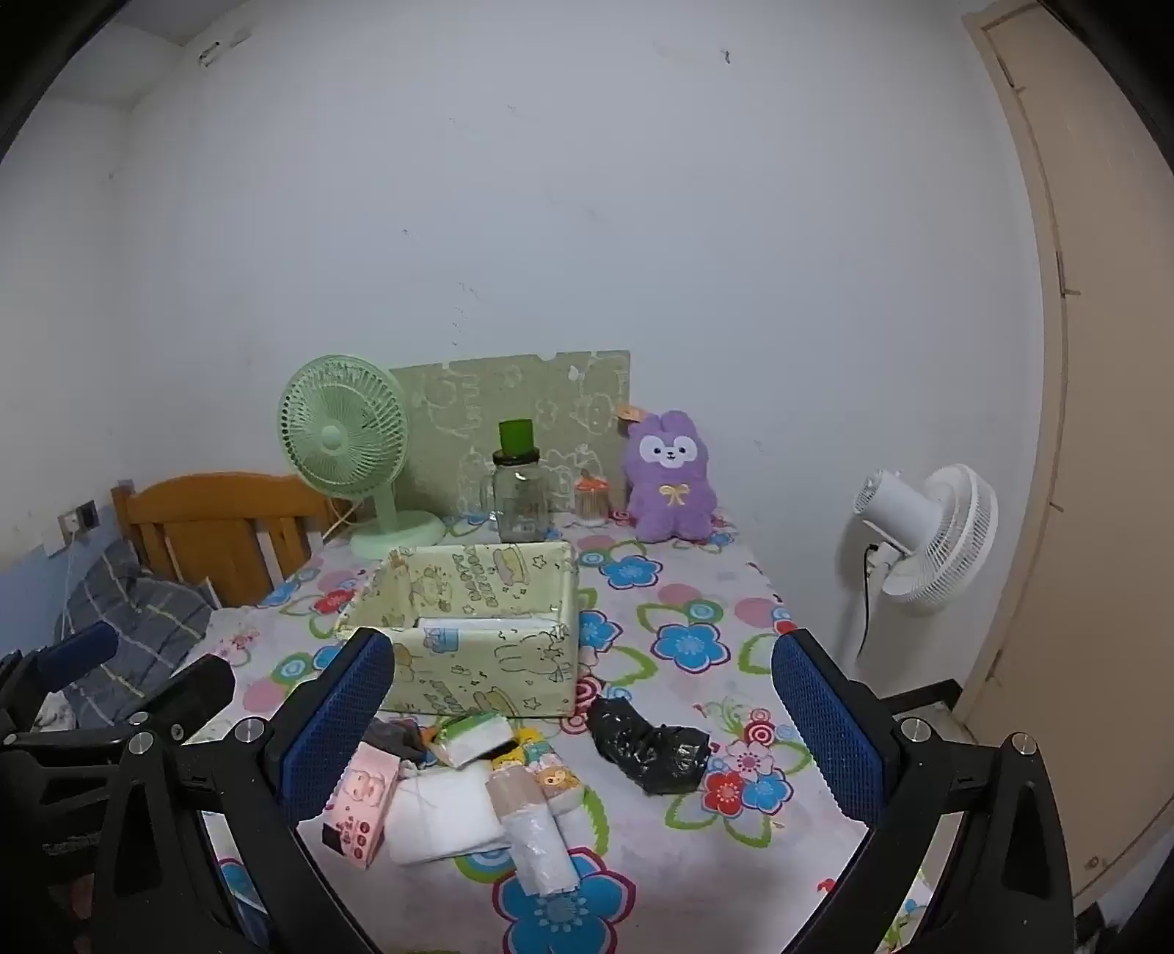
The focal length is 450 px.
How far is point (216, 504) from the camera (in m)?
0.813
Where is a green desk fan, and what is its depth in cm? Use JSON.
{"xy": [344, 428], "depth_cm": 55.1}
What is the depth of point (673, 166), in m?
0.617
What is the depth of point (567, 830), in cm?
24.7
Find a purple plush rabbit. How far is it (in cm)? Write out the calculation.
Position in the image: (666, 459)
Edge pixels: (630, 481), (705, 473)
Apparent size = √((705 - 630)² + (481 - 473)²) = 75 px
True size ≈ 12.0 cm
Distance from the camera = focal length × true size / apparent size = 450 × 12.0 / 75 = 72.0 cm
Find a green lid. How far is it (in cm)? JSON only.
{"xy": [515, 432], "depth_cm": 65.3}
